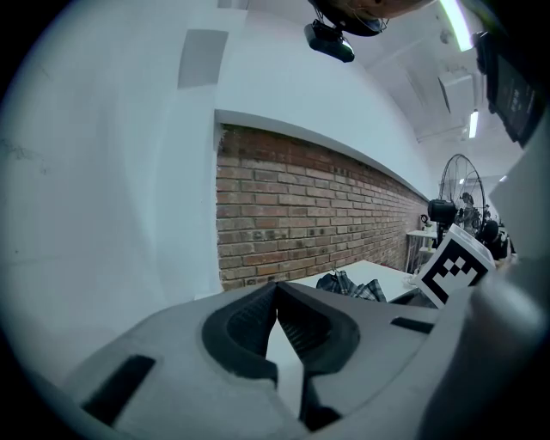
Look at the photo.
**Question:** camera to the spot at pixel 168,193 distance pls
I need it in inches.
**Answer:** I'd say 11.9 inches.

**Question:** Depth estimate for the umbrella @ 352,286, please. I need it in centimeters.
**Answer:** Roughly 19.4 centimeters.

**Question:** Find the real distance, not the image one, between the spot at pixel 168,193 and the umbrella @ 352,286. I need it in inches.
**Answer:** About 19.4 inches, straight-line.

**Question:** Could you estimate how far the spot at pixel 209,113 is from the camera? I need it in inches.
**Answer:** Close to 13.2 inches.

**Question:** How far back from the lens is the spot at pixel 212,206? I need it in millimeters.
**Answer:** Somewhere near 521 millimeters.

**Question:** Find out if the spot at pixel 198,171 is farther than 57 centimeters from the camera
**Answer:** no

